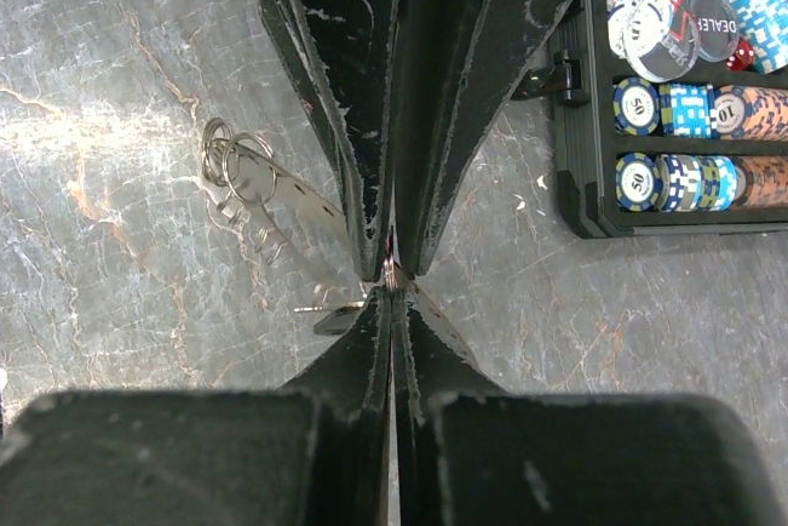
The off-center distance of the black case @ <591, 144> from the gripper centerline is 12.9 centimetres right.
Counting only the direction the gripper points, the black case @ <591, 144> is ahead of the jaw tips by 18.2 centimetres.
